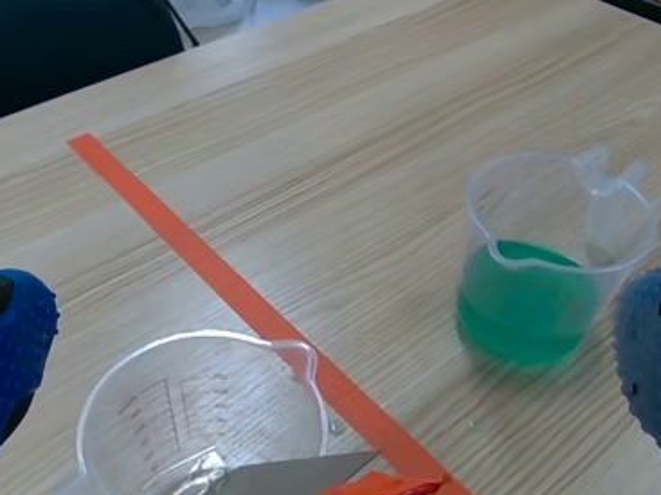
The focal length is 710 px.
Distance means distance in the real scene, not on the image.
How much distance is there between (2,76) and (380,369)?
1.330 feet

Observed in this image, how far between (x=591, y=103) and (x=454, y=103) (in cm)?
11.4

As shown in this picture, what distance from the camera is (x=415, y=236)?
46.8cm

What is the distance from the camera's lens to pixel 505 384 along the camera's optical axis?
386 mm

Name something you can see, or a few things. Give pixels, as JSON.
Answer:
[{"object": "orange-handled strip", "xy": [274, 494]}]

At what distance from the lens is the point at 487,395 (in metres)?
0.380

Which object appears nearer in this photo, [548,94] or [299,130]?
[299,130]

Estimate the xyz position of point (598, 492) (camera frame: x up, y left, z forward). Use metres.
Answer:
(-0.117, -0.128, 0.342)

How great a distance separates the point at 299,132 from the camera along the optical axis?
0.550 metres

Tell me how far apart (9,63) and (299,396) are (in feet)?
1.447

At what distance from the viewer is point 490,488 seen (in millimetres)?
340

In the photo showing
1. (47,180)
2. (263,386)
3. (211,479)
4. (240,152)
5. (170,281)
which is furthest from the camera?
(240,152)

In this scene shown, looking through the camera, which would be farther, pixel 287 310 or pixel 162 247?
pixel 162 247

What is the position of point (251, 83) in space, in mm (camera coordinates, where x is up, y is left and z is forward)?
(138, 67, 599)

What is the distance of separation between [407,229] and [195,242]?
0.459ft

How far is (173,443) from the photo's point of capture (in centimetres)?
32.1

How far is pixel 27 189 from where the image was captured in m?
0.484

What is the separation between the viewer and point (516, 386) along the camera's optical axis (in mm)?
385
